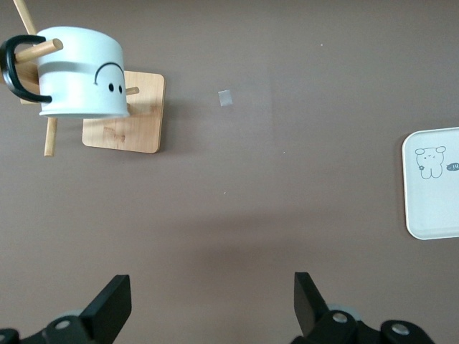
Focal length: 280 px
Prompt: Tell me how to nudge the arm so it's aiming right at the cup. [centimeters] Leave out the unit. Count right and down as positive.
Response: -15, -15

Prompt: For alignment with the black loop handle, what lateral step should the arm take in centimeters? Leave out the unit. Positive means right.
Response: -19

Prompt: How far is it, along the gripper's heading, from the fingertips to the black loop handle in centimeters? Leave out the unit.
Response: 11

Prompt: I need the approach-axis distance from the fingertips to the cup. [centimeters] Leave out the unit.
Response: 14

